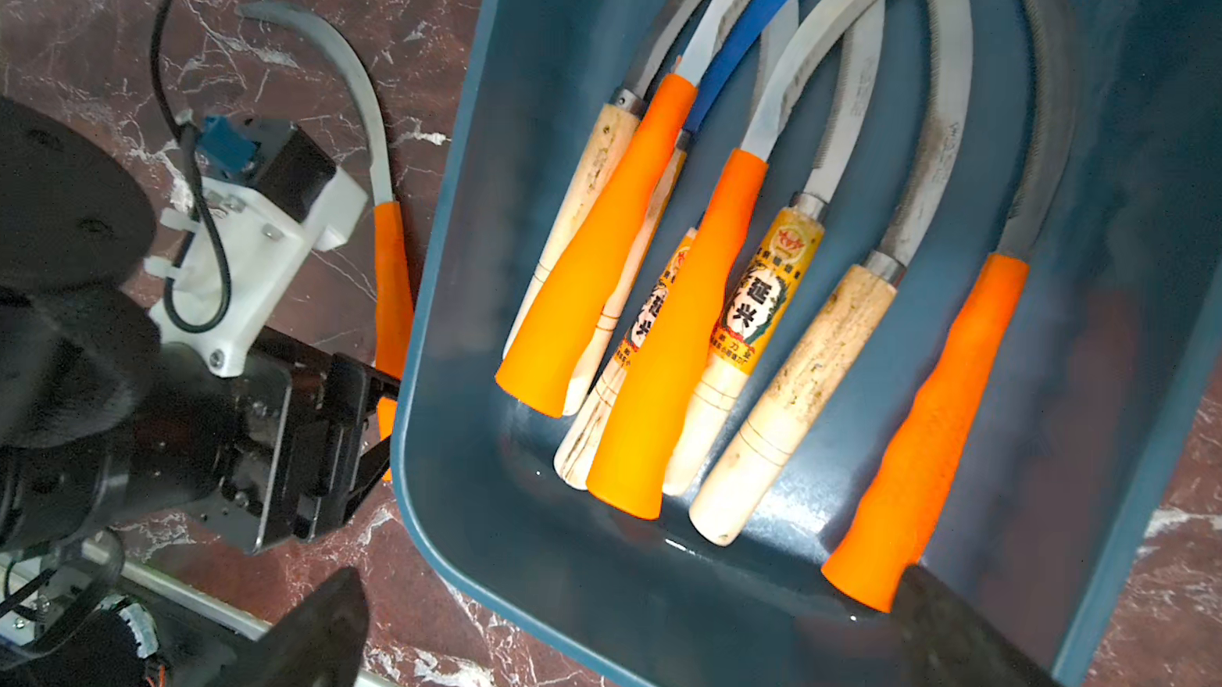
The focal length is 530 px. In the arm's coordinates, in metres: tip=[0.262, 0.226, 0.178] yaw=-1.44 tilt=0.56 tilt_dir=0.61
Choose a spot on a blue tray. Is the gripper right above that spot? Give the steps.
Blue tray: at (1188, 114)
Where the gripper would land: (717, 427)
Offset right in the picture ≈ 0.153 m
Offset up in the picture ≈ 0.107 m
Picture right, in the arm's axes = (cos(yaw), sin(yaw)) = (cos(-1.44), sin(-1.44)) = (0.130, -0.991)
Picture up, in the arm's axes = (-sin(yaw), cos(yaw)) = (0.991, 0.130)
Move = offset right * picture right + offset up * picture up = 0.153 * (0.130, -0.991) + 0.107 * (0.991, 0.130) = (0.126, -0.138) m
Goal = tip + move = (0.262, 0.226) + (0.126, -0.138) = (0.388, 0.088) m
Distance to move = sqrt(0.126^2 + (-0.138)^2) = 0.187 m
Lined up (within 0.02 m)? 0.187 >= 0.02, so no
